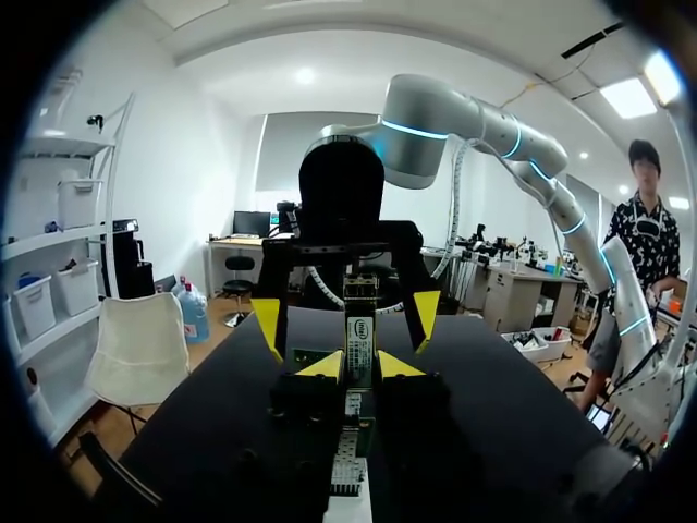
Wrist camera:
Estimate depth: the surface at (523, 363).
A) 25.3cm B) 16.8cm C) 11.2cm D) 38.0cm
D
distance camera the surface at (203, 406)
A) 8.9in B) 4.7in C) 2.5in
A
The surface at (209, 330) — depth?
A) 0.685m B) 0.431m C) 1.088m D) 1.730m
D
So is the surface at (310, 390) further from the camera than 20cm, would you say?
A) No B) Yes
A
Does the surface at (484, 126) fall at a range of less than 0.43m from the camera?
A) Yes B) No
A
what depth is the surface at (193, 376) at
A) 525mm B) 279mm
B
